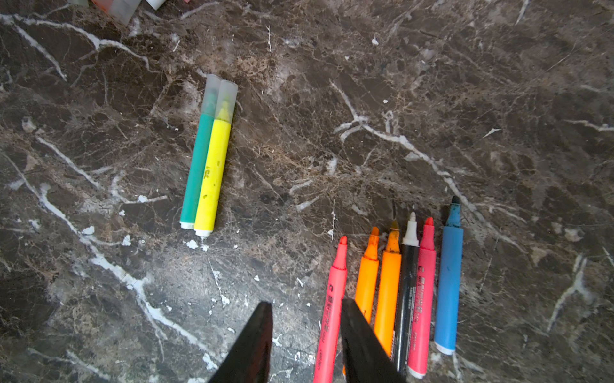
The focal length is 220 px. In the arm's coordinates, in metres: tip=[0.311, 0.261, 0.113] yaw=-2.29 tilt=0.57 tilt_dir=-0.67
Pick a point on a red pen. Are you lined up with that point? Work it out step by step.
Red pen: at (335, 288)
Going straight down, the gripper lands at: (310, 262)
Offset right in the picture ≈ 0.022 m
Offset up in the picture ≈ -0.018 m
Picture right, in the arm's axes = (cos(yaw), sin(yaw)) = (cos(-2.29), sin(-2.29)) = (-0.659, -0.752)
Picture up, in the arm's axes = (-sin(yaw), cos(yaw)) = (0.752, -0.659)
Move = offset right × picture right + offset up × picture up = 0.022 × (-0.659, -0.752) + (-0.018) × (0.752, -0.659) = (-0.028, -0.005) m
Goal = tip + move = (0.311, 0.261) + (-0.028, -0.005) = (0.283, 0.256) m
Distance to move = √((-0.028)² + (-0.005)²) = 0.028 m
Lined up (within 0.02 m)? 0.028 ≥ 0.02, so no
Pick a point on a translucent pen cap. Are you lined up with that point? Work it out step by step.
Translucent pen cap: at (229, 88)
Going straight down, the gripper lands at: (310, 262)
Offset right in the picture ≈ -0.076 m
Offset up in the picture ≈ 0.147 m
Picture right, in the arm's axes = (cos(yaw), sin(yaw)) = (cos(-2.29), sin(-2.29)) = (-0.659, -0.752)
Picture up, in the arm's axes = (-sin(yaw), cos(yaw)) = (0.752, -0.659)
Move = offset right × picture right + offset up × picture up = -0.076 × (-0.659, -0.752) + 0.147 × (0.752, -0.659) = (0.161, -0.040) m
Goal = tip + move = (0.311, 0.261) + (0.161, -0.040) = (0.472, 0.221) m
Distance to move = √(0.161² + (-0.040)²) = 0.166 m
Lined up (within 0.02 m)? 0.166 ≥ 0.02, so no
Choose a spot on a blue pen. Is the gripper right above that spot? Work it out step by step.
Blue pen: at (452, 232)
Going straight down, the gripper lands at: (310, 262)
Offset right in the picture ≈ 0.122 m
Offset up in the picture ≈ 0.027 m
Picture right, in the arm's axes = (cos(yaw), sin(yaw)) = (cos(-2.29), sin(-2.29)) = (-0.659, -0.752)
Picture up, in the arm's axes = (-sin(yaw), cos(yaw)) = (0.752, -0.659)
Move = offset right × picture right + offset up × picture up = 0.122 × (-0.659, -0.752) + 0.027 × (0.752, -0.659) = (-0.060, -0.110) m
Goal = tip + move = (0.311, 0.261) + (-0.060, -0.110) = (0.251, 0.151) m
Distance to move = √((-0.060)² + (-0.110)²) = 0.125 m
Lined up (within 0.02 m)? 0.125 ≥ 0.02, so no
